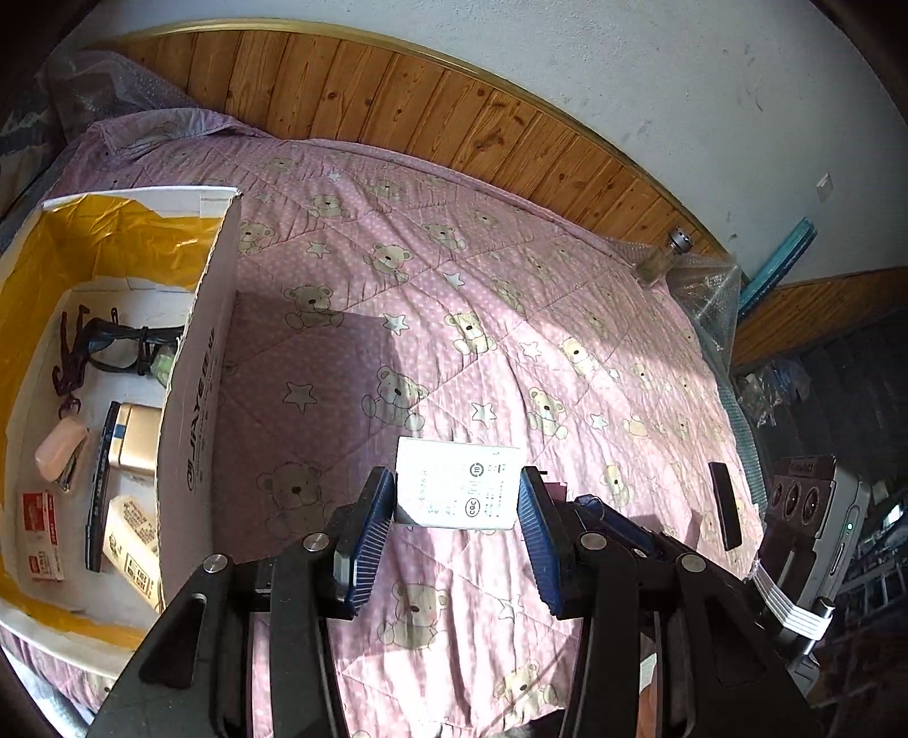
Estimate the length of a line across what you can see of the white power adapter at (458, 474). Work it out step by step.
Actual size ≈ 3.0 cm
Opposite edges: (454, 529), (462, 442)
Size in the image = sqrt((462 - 454)^2 + (529 - 442)^2) = 87 px
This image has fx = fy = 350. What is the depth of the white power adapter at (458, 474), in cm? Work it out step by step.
Distance = focal length * actual size / size in the image = 350 * 3.0 / 87 = 12.1 cm
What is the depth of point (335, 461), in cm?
25.9
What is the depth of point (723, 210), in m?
0.64
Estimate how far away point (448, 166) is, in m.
0.57
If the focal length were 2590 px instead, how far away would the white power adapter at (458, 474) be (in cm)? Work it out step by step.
Distance = focal length * actual size / size in the image = 2590 * 3.0 / 87 = 89.3 cm
